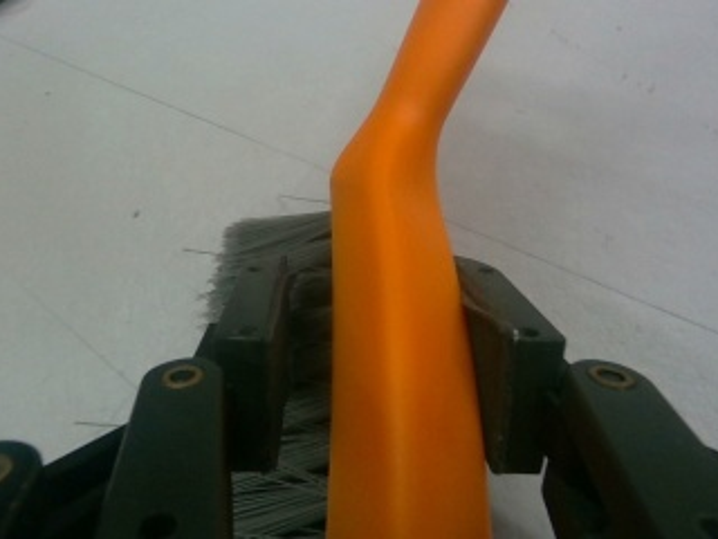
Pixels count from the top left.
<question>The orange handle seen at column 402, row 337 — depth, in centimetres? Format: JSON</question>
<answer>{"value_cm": 8}</answer>
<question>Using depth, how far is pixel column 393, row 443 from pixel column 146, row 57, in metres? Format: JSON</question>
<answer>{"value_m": 0.22}</answer>
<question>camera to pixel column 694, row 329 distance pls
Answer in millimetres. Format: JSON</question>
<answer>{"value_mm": 124}</answer>
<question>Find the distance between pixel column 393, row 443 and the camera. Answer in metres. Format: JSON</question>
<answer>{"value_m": 0.07}</answer>
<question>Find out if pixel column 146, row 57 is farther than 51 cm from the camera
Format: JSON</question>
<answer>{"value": false}</answer>
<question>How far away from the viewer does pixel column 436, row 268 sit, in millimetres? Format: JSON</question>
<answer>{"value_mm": 92}</answer>
